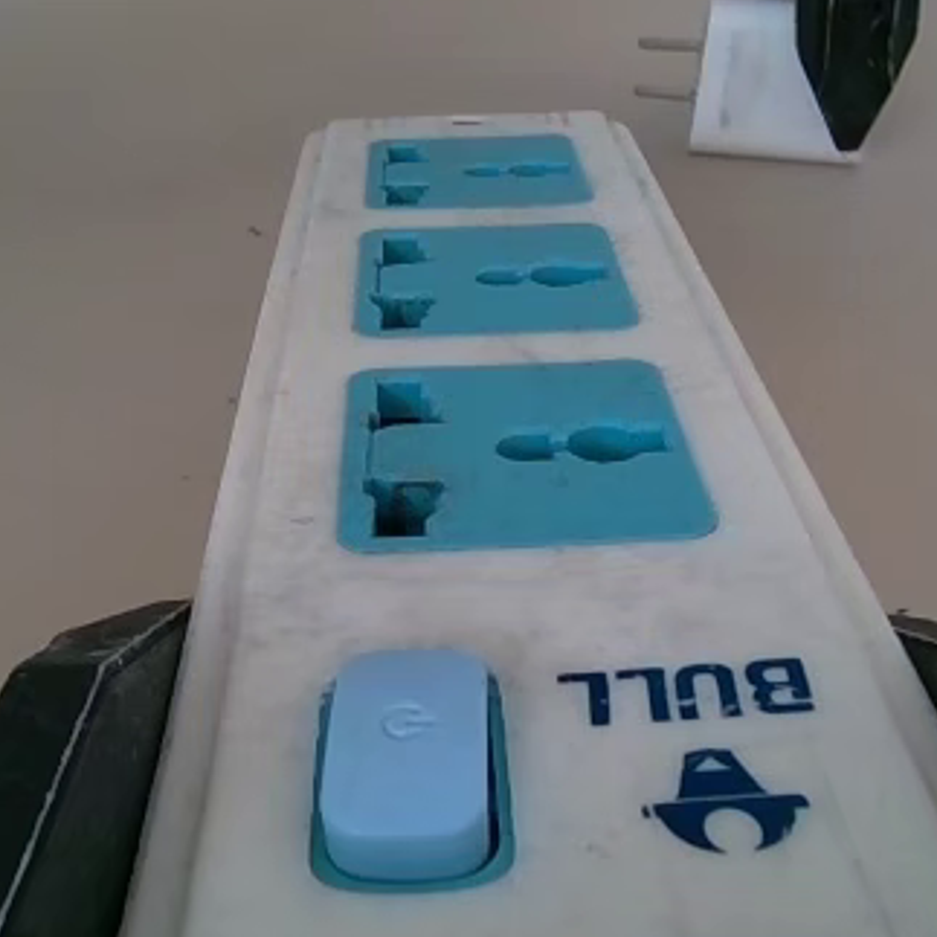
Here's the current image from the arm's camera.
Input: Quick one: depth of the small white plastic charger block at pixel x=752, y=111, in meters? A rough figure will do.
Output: 0.28 m
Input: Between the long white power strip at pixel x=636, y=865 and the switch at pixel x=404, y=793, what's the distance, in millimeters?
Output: 15 mm
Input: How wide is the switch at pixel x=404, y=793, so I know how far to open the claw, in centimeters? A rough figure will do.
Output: 1 cm
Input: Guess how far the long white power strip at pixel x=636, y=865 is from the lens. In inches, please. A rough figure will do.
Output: 3 in
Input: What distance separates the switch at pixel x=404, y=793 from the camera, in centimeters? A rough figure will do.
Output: 7 cm
